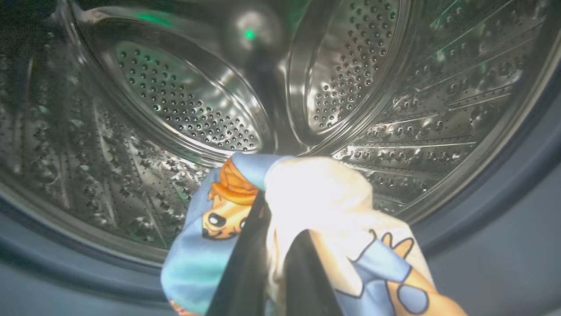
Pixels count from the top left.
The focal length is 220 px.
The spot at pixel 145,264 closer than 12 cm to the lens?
No

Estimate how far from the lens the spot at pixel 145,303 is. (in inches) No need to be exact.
Somewhere near 6 in.

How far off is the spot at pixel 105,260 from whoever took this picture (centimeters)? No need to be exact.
About 16 cm.

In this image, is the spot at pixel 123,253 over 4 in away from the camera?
Yes

